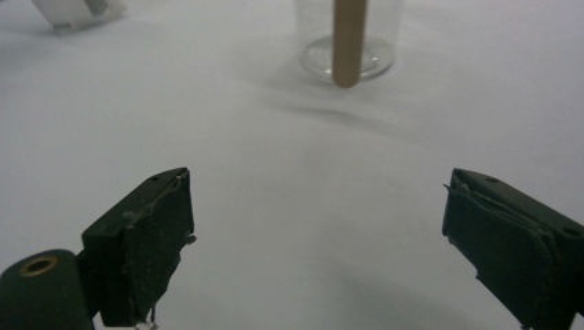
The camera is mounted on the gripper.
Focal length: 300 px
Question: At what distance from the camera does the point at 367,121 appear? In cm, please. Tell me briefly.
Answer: About 20.4 centimeters from the camera.

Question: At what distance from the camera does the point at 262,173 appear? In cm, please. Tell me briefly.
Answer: About 18.2 centimeters from the camera.

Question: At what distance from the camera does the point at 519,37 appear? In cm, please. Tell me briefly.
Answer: About 25.4 centimeters from the camera.

